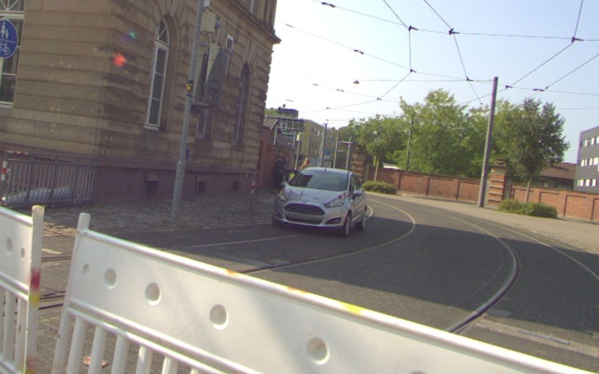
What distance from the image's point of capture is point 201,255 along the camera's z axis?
27.8 feet

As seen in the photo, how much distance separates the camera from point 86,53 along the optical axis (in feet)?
39.7

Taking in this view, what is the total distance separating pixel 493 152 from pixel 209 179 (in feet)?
144

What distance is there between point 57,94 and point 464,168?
182ft

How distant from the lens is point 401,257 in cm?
1155

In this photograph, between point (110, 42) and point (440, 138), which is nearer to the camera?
point (110, 42)

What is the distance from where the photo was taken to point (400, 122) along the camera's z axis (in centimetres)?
5271

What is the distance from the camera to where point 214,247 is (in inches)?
370

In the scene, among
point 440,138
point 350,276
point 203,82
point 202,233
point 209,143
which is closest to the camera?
point 350,276

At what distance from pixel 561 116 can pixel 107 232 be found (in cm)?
3884

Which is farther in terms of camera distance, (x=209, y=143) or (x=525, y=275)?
(x=209, y=143)

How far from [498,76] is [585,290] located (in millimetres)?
38431

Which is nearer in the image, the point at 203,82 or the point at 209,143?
the point at 203,82

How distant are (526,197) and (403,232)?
29.5 meters

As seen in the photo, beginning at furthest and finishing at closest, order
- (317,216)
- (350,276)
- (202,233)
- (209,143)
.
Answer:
1. (209,143)
2. (317,216)
3. (202,233)
4. (350,276)

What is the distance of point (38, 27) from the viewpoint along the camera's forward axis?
1234 cm

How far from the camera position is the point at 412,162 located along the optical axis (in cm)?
6136

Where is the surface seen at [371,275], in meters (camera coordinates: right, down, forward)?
(0.99, 1.22, 9.13)

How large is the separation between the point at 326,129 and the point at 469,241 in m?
56.0

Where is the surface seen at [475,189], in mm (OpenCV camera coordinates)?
(14093, 78, 53506)

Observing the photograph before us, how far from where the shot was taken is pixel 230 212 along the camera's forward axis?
48.7 feet

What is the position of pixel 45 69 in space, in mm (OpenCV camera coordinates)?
(-5491, -2450, 12333)

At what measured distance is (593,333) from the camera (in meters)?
7.63
